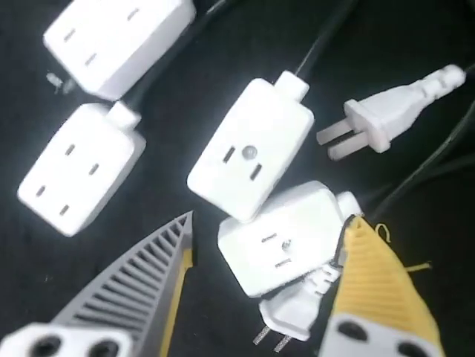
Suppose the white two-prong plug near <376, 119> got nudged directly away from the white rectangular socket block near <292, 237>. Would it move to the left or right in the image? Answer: Right
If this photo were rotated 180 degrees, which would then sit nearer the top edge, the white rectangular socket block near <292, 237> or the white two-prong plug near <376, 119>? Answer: The white rectangular socket block
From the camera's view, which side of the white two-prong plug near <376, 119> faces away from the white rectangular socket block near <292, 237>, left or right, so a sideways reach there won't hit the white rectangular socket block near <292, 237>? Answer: Right
